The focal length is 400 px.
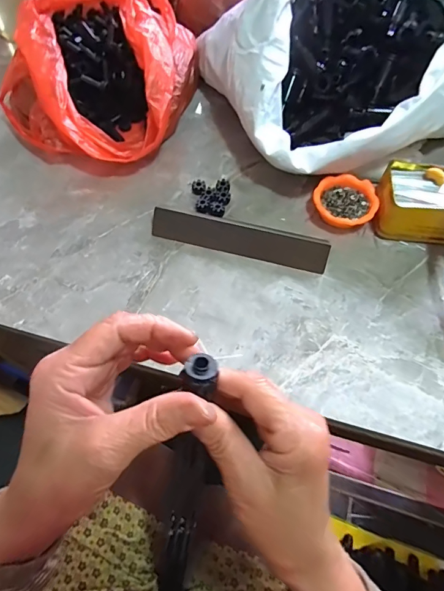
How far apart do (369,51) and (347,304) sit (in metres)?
0.332

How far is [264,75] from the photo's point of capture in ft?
1.618

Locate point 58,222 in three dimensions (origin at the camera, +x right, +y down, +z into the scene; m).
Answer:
(-0.215, -0.097, 0.513)

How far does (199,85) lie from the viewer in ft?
2.103

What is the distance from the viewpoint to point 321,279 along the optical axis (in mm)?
485

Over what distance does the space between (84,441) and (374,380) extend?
0.323m

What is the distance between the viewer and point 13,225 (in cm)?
50.8

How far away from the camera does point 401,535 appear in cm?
108.3

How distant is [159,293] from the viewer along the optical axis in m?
0.469

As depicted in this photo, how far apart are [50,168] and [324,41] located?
426 mm

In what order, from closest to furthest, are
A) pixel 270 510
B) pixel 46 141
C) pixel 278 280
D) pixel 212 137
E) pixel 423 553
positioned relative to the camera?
1. pixel 270 510
2. pixel 278 280
3. pixel 46 141
4. pixel 212 137
5. pixel 423 553

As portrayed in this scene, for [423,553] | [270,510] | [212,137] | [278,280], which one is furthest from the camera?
[423,553]

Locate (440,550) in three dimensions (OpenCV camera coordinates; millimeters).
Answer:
(542, 638, 1057)

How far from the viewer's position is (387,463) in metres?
1.189

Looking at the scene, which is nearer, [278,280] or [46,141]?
[278,280]

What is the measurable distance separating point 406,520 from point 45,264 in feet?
3.652

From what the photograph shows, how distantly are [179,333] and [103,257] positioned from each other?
0.298 m

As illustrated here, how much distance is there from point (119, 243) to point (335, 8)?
1.410 feet

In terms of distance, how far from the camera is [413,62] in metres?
0.554

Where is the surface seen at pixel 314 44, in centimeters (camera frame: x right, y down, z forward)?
(12.7, -34.8, 55.6)

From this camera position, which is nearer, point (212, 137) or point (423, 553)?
point (212, 137)

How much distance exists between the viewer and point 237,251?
500 mm

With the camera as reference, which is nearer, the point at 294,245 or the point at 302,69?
the point at 294,245
